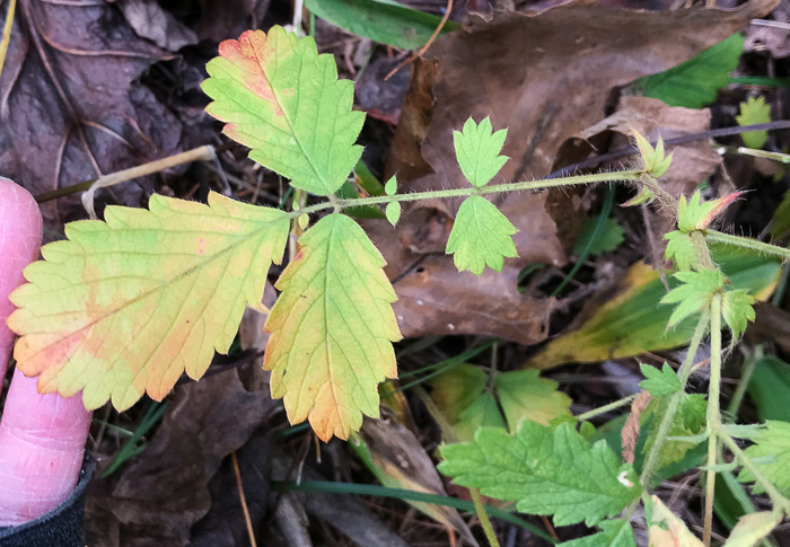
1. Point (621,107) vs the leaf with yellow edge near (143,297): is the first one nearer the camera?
No
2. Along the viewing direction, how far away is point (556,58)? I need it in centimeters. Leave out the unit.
17.5
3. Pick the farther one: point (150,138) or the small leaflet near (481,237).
point (150,138)
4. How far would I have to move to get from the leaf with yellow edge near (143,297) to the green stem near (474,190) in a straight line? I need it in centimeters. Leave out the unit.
6.4
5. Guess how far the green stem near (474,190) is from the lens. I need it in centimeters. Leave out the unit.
14.0
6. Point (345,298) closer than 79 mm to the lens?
No
